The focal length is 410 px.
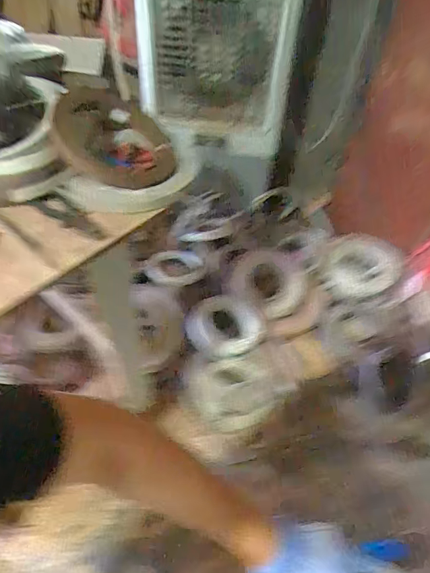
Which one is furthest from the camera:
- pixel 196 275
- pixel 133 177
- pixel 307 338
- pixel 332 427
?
pixel 196 275

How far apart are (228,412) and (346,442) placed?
0.44 metres

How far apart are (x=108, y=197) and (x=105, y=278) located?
0.90 meters

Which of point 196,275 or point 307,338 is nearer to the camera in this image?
point 307,338

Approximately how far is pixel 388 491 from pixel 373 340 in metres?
0.54

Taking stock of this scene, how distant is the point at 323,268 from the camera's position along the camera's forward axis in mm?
2047

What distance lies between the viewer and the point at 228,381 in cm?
147.8

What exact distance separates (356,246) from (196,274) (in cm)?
81.1

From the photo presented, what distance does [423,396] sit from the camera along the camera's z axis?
4.901ft

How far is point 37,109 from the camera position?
2.541 ft

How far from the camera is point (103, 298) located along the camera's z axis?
1.63 metres

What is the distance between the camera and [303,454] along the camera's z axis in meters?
1.42

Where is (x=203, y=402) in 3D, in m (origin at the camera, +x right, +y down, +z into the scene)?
(-0.041, 0.408, 1.443)

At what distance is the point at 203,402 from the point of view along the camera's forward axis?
144.3cm

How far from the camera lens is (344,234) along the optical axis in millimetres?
2066

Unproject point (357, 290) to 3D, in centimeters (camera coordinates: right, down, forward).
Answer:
(69.8, 1.8, 201.1)

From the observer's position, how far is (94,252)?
707 mm

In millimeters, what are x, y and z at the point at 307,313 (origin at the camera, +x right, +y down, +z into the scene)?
(408, 119, 1818)

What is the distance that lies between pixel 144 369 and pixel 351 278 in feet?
3.66

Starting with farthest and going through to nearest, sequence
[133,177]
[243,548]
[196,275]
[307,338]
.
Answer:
[196,275], [307,338], [133,177], [243,548]

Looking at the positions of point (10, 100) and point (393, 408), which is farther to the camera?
point (393, 408)

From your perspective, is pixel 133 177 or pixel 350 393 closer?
pixel 133 177

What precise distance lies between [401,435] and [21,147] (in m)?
1.47
